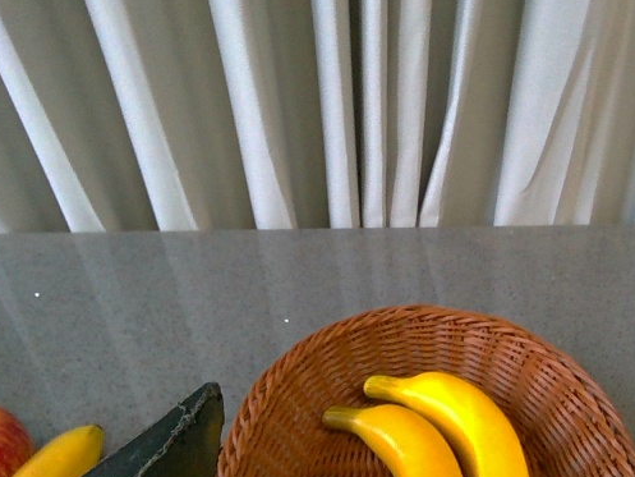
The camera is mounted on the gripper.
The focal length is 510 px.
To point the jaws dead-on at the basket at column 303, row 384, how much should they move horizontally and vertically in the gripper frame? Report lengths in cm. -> left: 7.2, then down: 17.4
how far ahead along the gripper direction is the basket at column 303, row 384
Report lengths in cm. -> 20.4
